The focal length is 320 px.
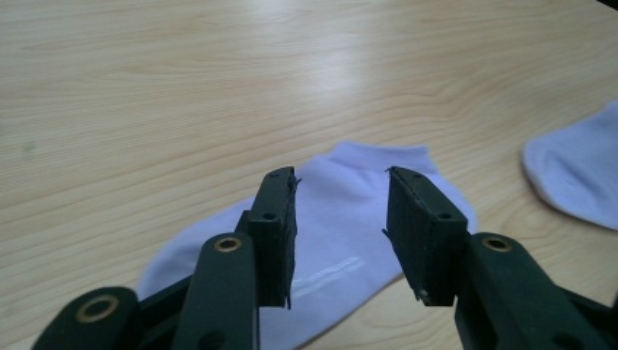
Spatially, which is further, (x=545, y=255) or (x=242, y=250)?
(x=545, y=255)

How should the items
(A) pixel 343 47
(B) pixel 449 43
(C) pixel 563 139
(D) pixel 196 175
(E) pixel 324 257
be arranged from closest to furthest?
1. (E) pixel 324 257
2. (D) pixel 196 175
3. (C) pixel 563 139
4. (A) pixel 343 47
5. (B) pixel 449 43

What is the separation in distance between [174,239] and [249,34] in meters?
0.210

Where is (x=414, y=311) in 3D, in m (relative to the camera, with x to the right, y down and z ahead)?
(0.052, 0.067, 0.156)

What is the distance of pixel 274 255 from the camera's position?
7.2 cm

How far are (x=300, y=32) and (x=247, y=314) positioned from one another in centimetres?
29.7

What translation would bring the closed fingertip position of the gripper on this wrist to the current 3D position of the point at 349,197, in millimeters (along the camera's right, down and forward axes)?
(13, 5, 69)

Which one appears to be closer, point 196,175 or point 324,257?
point 324,257

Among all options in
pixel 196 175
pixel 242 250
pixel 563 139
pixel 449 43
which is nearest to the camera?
pixel 242 250

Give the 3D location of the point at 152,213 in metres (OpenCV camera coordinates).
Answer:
(-0.088, 0.021, 0.176)

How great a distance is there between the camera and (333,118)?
0.234 metres

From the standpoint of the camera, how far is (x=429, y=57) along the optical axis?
29.5cm

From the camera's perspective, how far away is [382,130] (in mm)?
231

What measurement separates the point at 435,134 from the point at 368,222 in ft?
0.330

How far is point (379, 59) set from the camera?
0.287 m

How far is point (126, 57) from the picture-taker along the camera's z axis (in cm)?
25.7

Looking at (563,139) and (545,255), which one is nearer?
(545,255)

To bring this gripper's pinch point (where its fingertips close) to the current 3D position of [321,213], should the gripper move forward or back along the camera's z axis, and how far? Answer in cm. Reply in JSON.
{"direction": "forward", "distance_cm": 6.6}

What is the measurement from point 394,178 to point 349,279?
0.276ft

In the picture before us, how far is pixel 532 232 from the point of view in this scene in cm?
18.9

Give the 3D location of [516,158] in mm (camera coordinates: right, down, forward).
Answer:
(149, -12, 226)

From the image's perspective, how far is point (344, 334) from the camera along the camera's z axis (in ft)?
0.483

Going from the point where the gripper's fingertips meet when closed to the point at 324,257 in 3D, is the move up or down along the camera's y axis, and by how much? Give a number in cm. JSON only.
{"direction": "down", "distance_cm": 3.5}

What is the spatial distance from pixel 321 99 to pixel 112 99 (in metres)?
0.152

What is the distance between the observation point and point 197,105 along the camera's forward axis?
23.0 cm

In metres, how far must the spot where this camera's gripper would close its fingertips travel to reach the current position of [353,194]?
0.072

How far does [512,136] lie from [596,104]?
106mm
